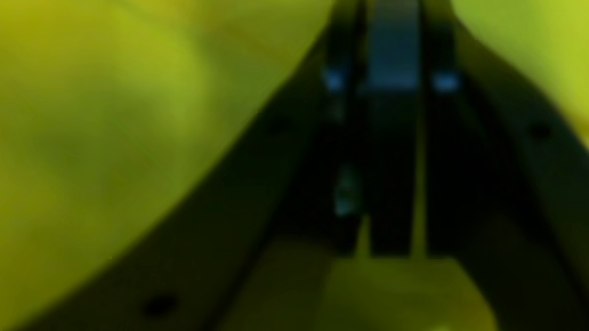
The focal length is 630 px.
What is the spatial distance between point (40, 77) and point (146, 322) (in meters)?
0.106

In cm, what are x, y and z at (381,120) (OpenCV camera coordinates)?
(1.3, -0.6, 8.9)

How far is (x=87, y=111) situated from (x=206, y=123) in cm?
2.8

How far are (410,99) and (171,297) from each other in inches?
1.65

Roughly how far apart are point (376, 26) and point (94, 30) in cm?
7.9

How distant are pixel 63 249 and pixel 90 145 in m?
0.025

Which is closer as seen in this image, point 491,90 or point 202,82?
point 491,90

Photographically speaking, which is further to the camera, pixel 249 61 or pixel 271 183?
pixel 249 61

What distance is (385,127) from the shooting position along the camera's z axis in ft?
0.293

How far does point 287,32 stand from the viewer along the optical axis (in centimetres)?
13.8

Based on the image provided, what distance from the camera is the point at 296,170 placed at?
0.078 meters

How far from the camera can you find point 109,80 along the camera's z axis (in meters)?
0.148

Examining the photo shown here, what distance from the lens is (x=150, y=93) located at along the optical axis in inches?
5.76

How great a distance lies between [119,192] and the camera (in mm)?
153

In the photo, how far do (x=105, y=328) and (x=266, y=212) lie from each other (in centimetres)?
2.0

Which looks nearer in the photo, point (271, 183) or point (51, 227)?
point (271, 183)

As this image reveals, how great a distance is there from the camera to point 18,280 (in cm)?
16.3

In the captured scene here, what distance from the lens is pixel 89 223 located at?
0.156 m

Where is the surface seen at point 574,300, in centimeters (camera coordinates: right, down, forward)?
(2.8, 1.3, 6.0)

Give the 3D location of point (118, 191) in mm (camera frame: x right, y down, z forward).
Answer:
(-39, 5, 153)

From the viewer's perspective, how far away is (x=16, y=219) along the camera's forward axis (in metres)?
0.160
